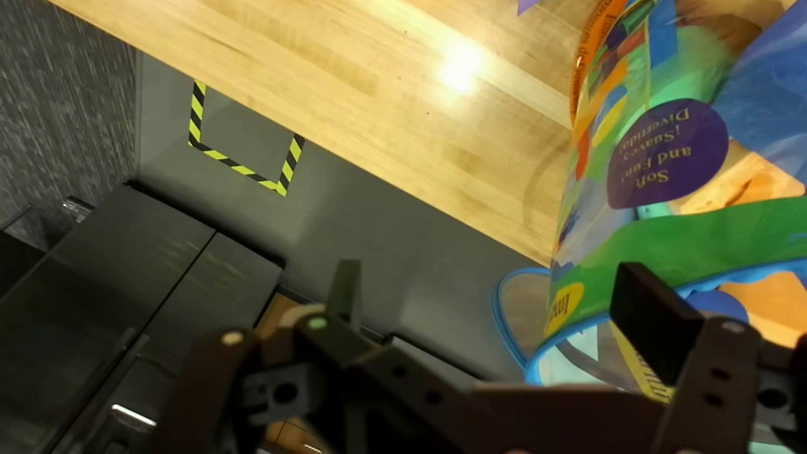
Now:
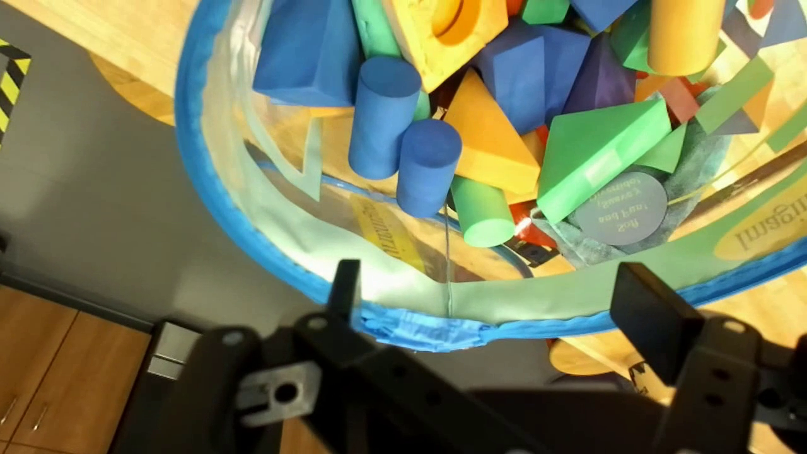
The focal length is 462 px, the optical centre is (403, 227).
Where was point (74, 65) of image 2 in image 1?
hidden
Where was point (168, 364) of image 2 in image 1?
hidden
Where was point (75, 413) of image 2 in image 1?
hidden
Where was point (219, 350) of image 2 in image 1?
on the gripper
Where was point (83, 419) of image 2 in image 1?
hidden
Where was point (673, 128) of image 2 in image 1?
out of view
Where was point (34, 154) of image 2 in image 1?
[307, 198]
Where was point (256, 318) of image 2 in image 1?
[468, 341]
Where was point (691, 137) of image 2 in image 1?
out of view
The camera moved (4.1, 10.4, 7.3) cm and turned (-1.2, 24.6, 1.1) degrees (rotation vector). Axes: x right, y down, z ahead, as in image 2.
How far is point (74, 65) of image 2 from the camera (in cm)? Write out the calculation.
Match in image 1: hidden, so can't triangulate
Depth by eye ≈ 142.3 cm
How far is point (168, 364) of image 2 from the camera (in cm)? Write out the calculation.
Match in image 1: hidden, so can't triangulate
Depth by eye ≈ 230.9 cm
